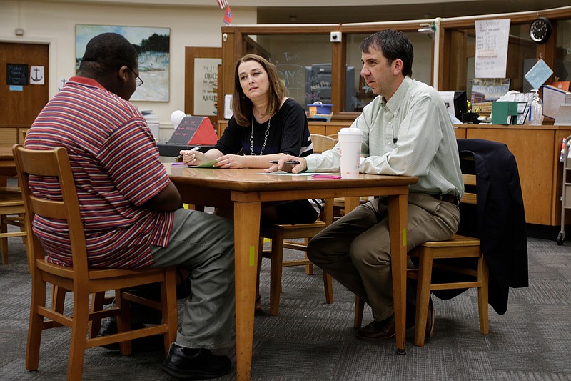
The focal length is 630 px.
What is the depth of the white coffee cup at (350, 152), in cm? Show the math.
Endpoints: (350, 127), (350, 177)
True size ≈ 17.5 cm
Size in the image = 177 − 127 = 50 px
Depth = focal length × true size / size in the image = 630 × 17.5 / 50 = 220.5 cm
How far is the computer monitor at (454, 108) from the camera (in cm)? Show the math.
Endpoints: (462, 90), (462, 122)
True size ≈ 29.0 cm
Size in the image = 122 − 90 = 32 px
Depth = focal length × true size / size in the image = 630 × 29.0 / 32 = 570.9 cm
